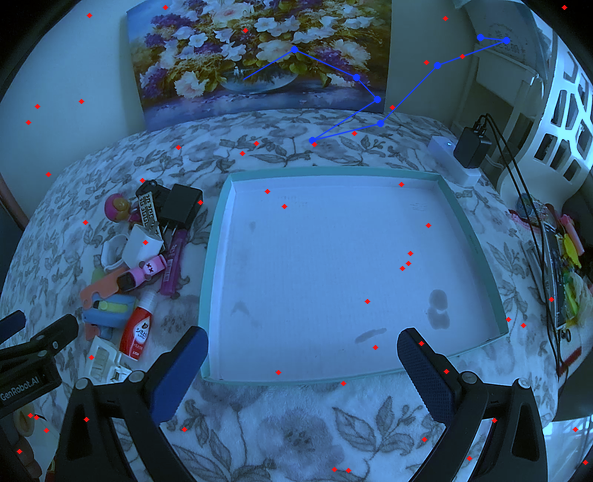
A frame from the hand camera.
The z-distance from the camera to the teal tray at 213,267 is 201 mm.
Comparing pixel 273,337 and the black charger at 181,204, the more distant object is the black charger at 181,204.
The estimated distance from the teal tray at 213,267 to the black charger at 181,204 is 99 mm.
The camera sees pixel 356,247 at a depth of 232 mm.
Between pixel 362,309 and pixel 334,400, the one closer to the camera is pixel 334,400.
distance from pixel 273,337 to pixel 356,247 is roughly 122 mm
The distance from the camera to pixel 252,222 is 250 mm.
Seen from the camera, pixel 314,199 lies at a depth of 265 mm.
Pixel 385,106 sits 450 mm from the camera.
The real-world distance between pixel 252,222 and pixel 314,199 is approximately 78 mm.
